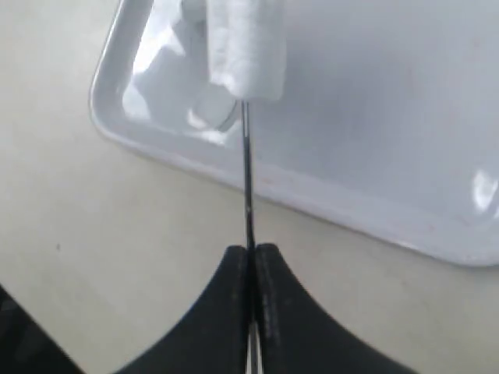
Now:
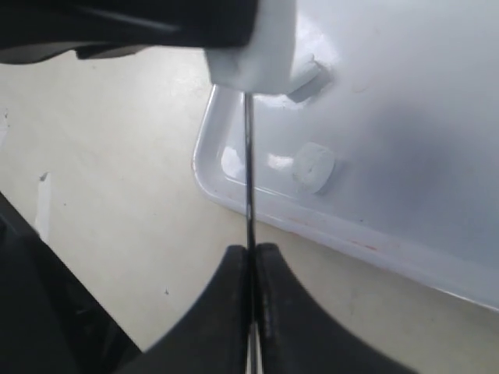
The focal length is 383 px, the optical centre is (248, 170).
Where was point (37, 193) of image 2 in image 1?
out of view
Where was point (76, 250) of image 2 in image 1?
out of view
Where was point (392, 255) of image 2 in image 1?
[286, 188]
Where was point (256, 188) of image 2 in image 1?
[159, 128]
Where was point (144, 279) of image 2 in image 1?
[33, 228]
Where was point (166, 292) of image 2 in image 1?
[57, 241]
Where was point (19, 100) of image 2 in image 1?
out of view
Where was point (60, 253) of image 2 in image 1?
out of view
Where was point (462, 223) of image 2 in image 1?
[351, 155]
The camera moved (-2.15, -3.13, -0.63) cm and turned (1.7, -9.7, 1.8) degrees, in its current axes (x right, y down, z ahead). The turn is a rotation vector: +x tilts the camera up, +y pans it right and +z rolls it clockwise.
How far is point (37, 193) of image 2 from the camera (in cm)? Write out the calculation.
In image 1: out of view, so can't triangulate
Depth by eye ≈ 38.9 cm
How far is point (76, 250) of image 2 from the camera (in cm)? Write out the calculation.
In image 1: out of view, so can't triangulate
Depth by eye ≈ 34.6 cm
